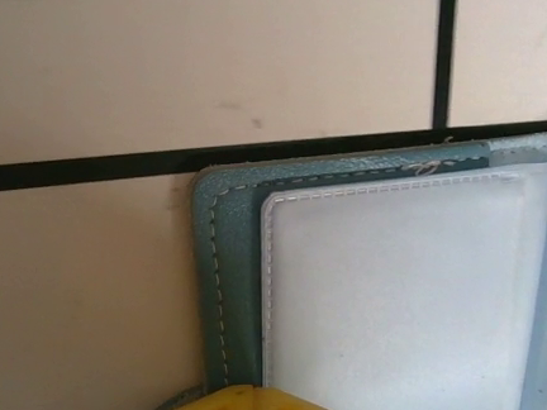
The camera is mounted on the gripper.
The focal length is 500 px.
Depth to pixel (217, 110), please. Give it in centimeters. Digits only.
8.2
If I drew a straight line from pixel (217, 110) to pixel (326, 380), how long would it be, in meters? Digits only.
0.055
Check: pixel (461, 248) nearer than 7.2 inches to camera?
Yep.
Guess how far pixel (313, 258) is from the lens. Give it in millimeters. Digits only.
89
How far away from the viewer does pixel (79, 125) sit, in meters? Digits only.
0.075
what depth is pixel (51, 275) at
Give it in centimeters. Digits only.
7.8
